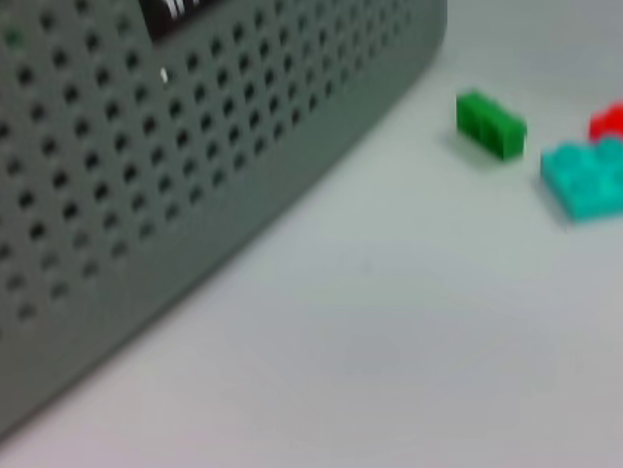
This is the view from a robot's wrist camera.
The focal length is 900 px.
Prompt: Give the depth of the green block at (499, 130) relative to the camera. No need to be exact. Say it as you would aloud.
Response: Thirty-four centimetres.

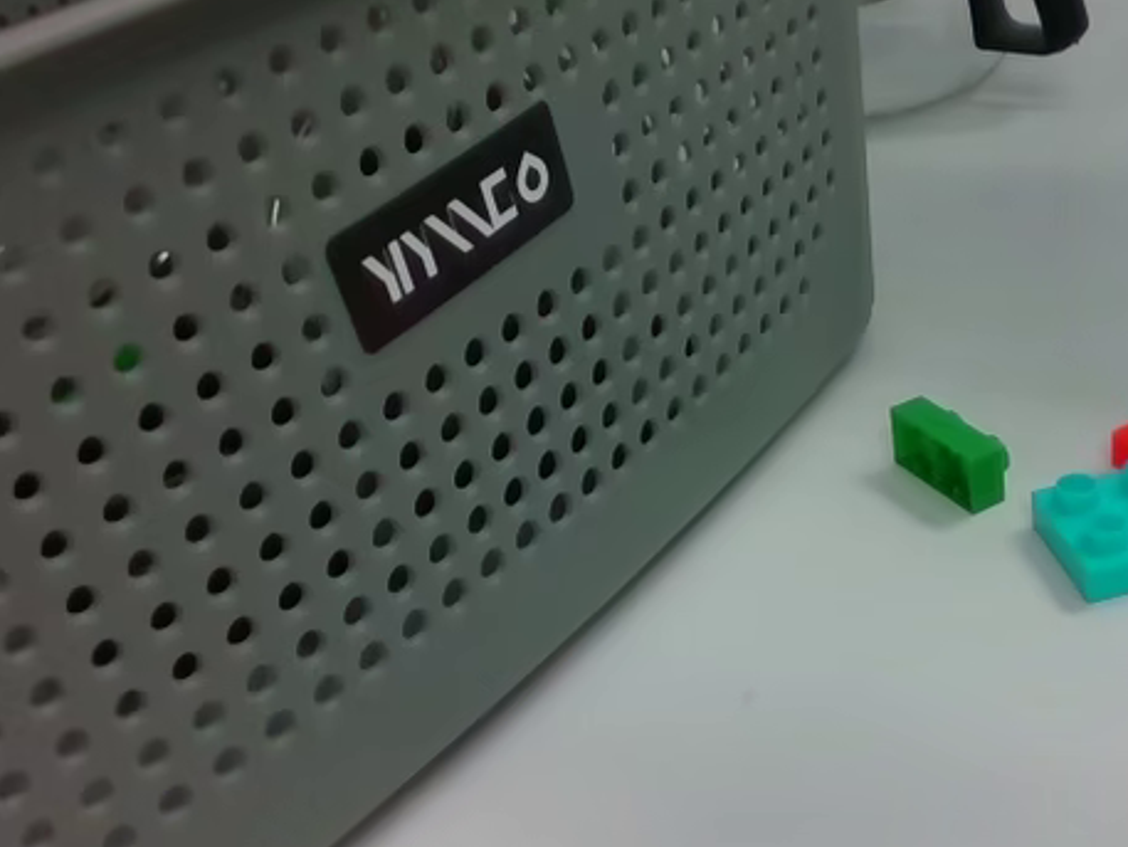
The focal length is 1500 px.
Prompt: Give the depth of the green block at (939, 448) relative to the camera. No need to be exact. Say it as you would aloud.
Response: Thirty-five centimetres.

